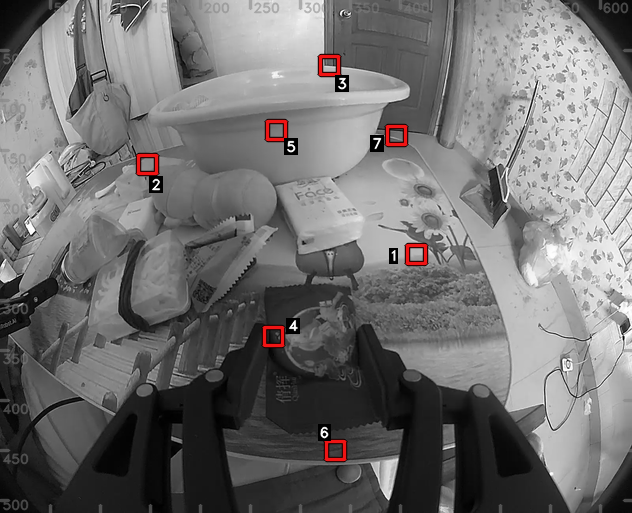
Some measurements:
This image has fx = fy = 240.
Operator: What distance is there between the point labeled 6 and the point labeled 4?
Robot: The direct distance between the point labeled 6 and the point labeled 4 works out to 6.4 centimeters.
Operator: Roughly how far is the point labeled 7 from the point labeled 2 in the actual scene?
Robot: A straight line from the point labeled 7 to the point labeled 2 would be 169.3 centimeters long.
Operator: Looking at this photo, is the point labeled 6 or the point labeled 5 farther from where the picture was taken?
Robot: Between the point labeled 6 and the point labeled 5, the greater distance from the camera belongs to the point labeled 5.
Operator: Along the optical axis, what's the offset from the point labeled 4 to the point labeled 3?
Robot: The point labeled 3 is more remote from the camera than the point labeled 4 by 100.5 centimeters.
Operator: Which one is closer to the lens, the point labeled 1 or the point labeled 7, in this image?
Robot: Between the point labeled 1 and the point labeled 7, the one that comes first in depth is the point labeled 1.
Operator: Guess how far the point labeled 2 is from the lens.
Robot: The distance between the lens and the point labeled 2 is 20.5 centimeters.
